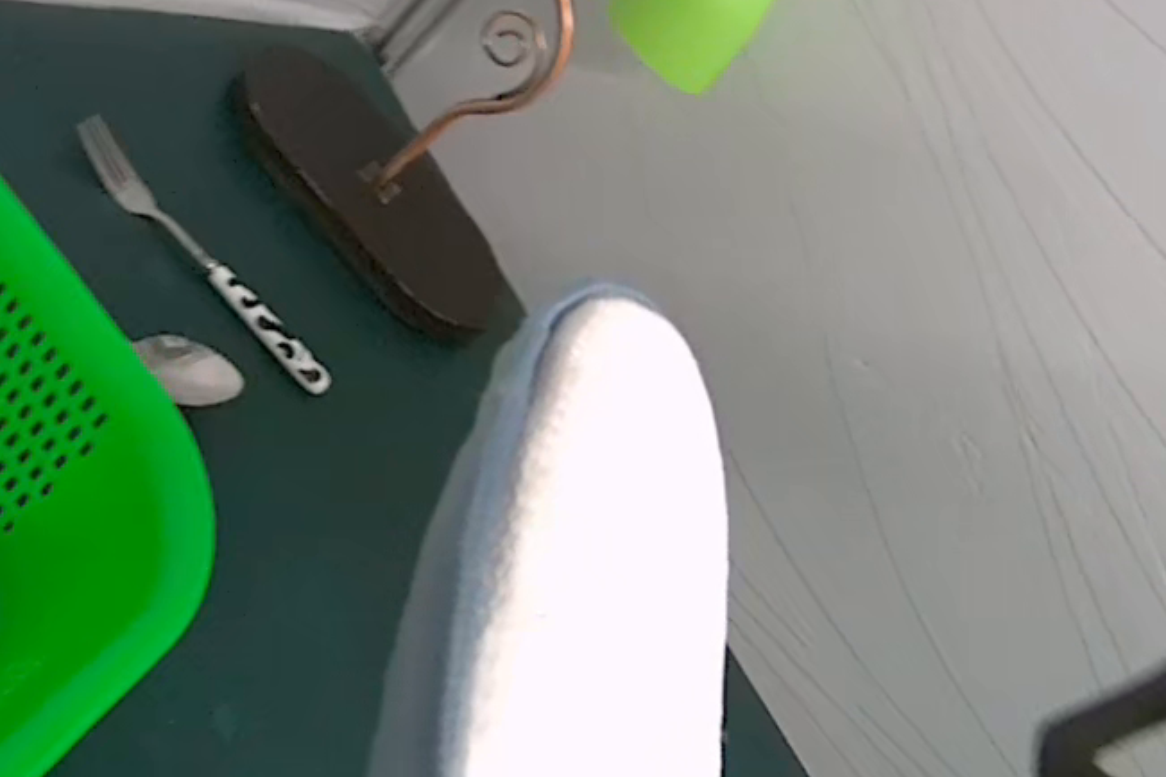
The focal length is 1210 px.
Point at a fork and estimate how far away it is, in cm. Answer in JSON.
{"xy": [104, 149], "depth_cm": 62.8}
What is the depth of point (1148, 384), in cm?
67.0
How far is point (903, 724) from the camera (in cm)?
76.4
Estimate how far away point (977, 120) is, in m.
0.716
